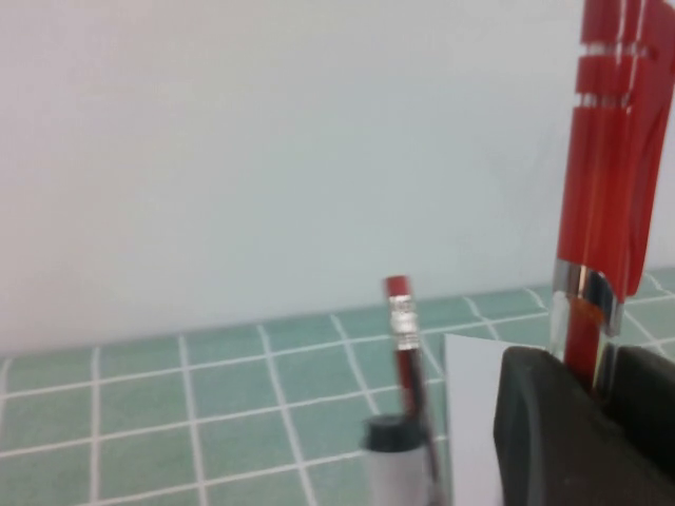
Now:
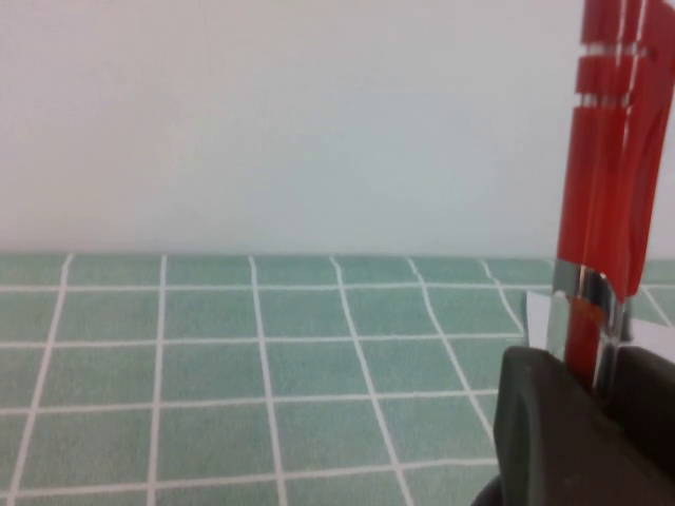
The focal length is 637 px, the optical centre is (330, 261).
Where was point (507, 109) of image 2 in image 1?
[400, 173]
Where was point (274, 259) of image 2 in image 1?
[205, 336]
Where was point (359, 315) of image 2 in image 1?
[287, 382]
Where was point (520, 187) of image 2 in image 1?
[426, 238]
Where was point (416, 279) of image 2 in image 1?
[340, 337]
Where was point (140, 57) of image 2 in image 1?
[46, 176]
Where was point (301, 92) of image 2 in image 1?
[204, 185]
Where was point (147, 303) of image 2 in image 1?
[82, 400]
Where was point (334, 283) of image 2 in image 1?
[261, 352]
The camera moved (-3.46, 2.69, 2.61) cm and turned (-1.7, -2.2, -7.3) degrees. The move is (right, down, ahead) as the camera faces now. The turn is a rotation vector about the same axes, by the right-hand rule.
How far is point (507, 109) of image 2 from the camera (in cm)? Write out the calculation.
Same point in image 1: (400, 173)
Lens distortion: small
Corrected for the turn = (400, 173) rotated by (1.7, 2.2, 7.3) degrees = (437, 164)
Shift in x = 437 - 507 = -70 px
Pixels from centre = 437 - 330 = 107 px
Depth = (focal length × move right - pixels from centre × move ahead) / shift = (637 × (-3.46) - 107 × 2.61) / (-70) = (-2204.02 - 279.27) / (-70) = -2483.29 / (-70) = 35.5 cm
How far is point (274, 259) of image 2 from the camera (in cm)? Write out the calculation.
Same point in image 1: (205, 336)
Lens distortion: small
Corrected for the turn = (205, 336) rotated by (1.7, 2.2, 7.3) degrees = (223, 302)
Shift in x = 223 - 274 = -51 px
Pixels from centre = 223 - 330 = -107 px
Depth = (focal length × move right - pixels from centre × move ahead) / shift = (637 × (-3.46) - (-107) × 2.61) / (-51) = (-2204.02 - (-279.27)) / (-51) = -1924.75 / (-51) = 37.7 cm
